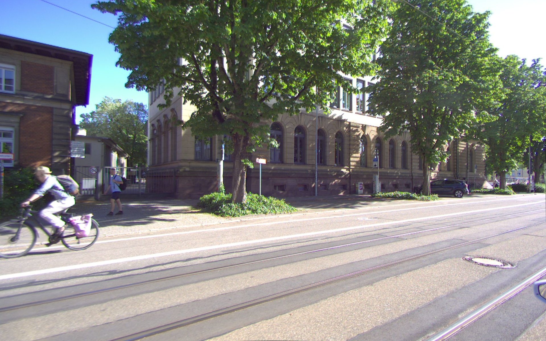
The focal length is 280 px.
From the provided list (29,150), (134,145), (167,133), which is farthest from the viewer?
(134,145)

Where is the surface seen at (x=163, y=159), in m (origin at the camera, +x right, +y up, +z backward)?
(-8.51, 0.98, -21.35)

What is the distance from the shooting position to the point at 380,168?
1095 inches

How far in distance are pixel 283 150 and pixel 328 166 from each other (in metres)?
4.69

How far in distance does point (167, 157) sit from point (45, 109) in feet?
24.4

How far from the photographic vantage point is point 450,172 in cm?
3619

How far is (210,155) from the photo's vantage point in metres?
18.8

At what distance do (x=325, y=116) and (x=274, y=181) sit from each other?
24.6 feet

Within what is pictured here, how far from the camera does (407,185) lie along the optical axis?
30.3 metres

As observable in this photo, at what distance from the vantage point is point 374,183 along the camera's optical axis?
23.1 m

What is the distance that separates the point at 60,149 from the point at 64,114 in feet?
5.70

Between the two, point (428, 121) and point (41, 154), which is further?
point (428, 121)

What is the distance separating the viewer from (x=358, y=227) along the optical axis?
8695 millimetres

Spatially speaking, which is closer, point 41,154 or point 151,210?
point 151,210

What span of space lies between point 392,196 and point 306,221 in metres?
14.2

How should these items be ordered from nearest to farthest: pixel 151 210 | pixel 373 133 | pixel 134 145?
pixel 151 210
pixel 373 133
pixel 134 145

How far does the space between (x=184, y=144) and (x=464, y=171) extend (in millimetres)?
35706

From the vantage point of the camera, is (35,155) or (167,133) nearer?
(35,155)

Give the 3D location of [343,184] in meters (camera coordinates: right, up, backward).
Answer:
(6.05, -1.04, -24.62)

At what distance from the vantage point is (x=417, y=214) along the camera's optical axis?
11608mm

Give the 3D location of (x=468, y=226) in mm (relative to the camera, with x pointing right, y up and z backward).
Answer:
(6079, -1613, -8794)

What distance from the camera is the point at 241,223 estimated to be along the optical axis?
976 cm

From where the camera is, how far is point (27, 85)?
524 inches
